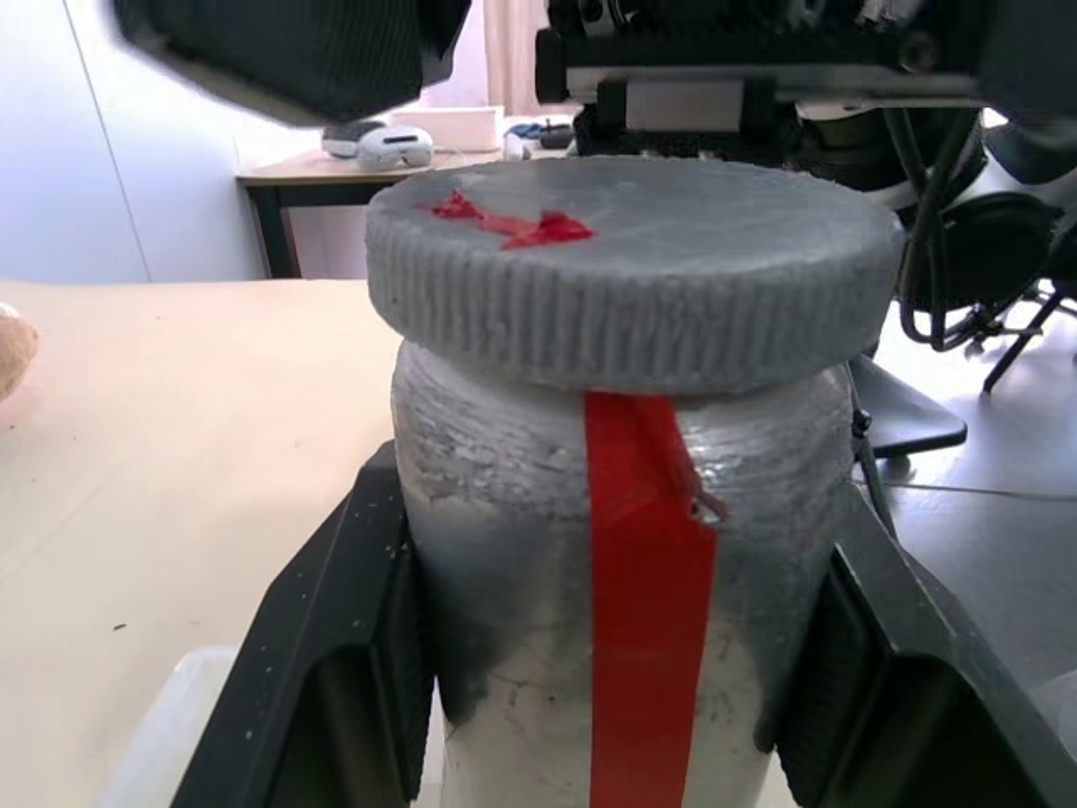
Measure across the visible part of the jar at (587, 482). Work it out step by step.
Actual span ~ 4.5 cm
Edges: (401, 482), (852, 482)
Span in pixels = 852 - 401 = 451 px
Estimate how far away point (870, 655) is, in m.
0.060
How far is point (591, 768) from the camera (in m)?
0.066
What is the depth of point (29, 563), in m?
0.290
